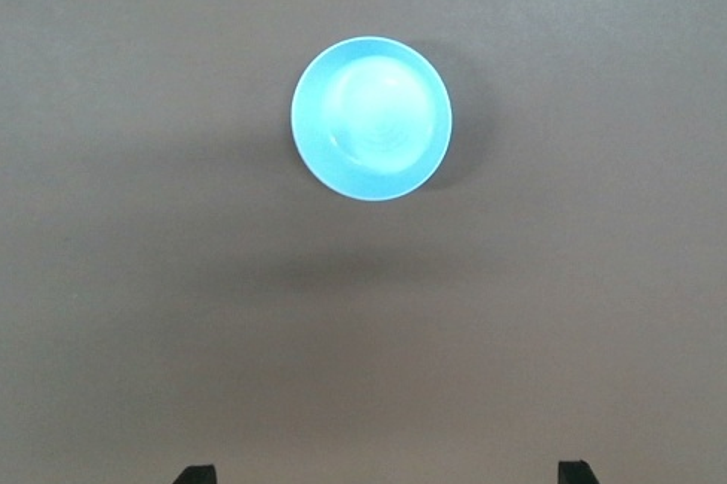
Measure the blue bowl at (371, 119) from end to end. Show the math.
Physical size: about 12.4 cm
Opposite edges: (371, 37), (371, 200)
Size in pixels = 200 - 37 = 163 px
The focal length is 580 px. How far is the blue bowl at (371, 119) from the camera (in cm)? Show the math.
Depth = focal length * physical size / size in pixels = 580 * 12.4 / 163 = 44.1 cm
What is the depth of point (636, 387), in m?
0.537
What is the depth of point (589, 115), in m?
0.457
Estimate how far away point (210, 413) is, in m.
0.574
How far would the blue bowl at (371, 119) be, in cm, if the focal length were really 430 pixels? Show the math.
Depth = focal length * physical size / size in pixels = 430 * 12.4 / 163 = 32.7 cm
